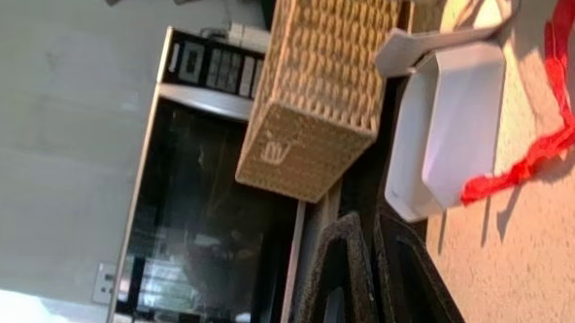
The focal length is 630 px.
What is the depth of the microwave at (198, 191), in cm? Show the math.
Physical span ≈ 27.5 cm
Opposite edges: (136, 180), (304, 211)
Span in the image = sqrt((304 - 136)^2 + (211 - 180)^2) = 171 px
Depth = focal length * physical span / span in the image = 630 * 27.5 / 171 = 101.3 cm
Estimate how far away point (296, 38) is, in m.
0.756
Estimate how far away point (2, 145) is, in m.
1.295
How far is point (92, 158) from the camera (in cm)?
134.6
